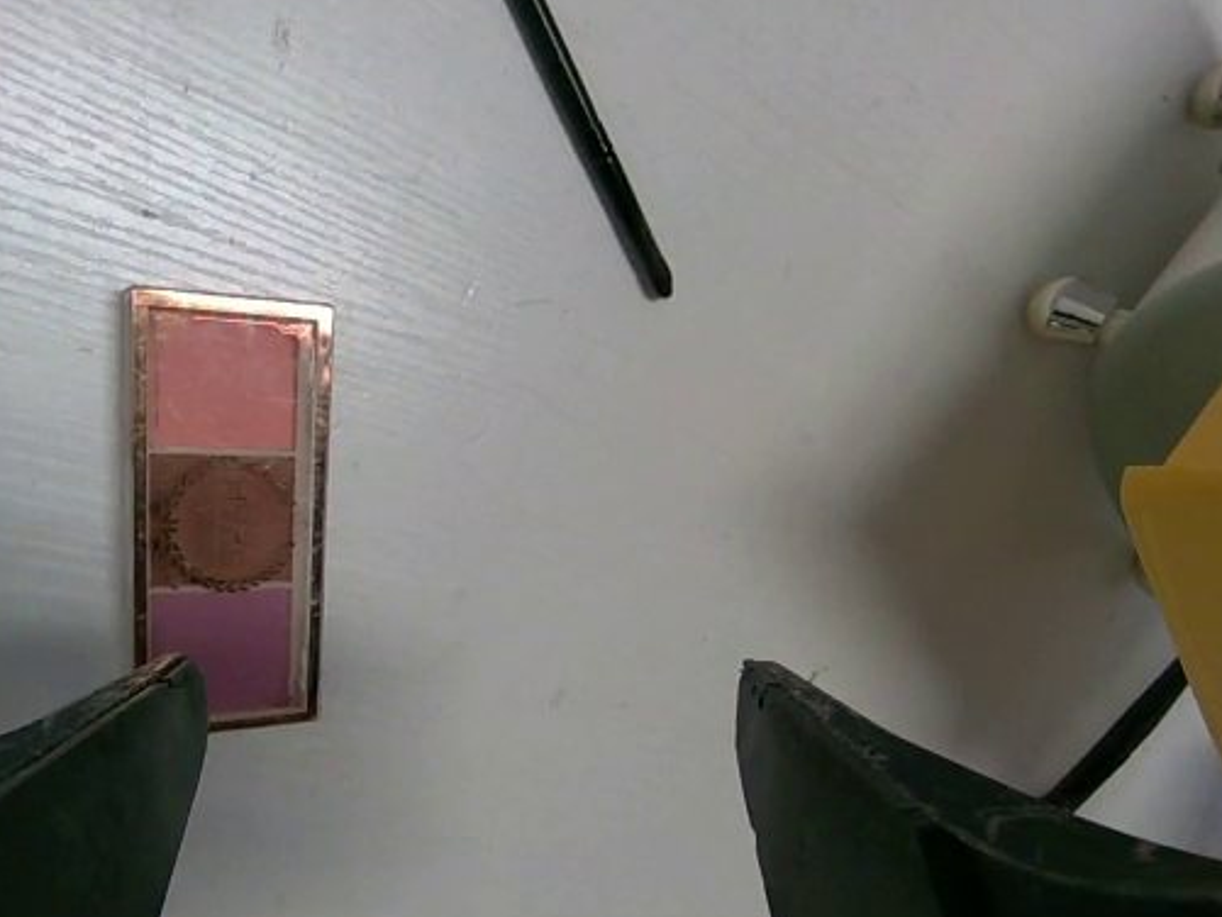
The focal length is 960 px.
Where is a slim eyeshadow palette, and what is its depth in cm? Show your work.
Location: (230, 369)
Endpoints: (229, 296), (229, 727)
Apparent size = 727 − 296 = 431 px
Actual size ≈ 10.7 cm
Distance = focal length × actual size / apparent size = 960 × 10.7 / 431 = 23.8 cm
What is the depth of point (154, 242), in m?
0.21
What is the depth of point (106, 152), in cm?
20.5
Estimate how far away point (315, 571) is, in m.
0.25
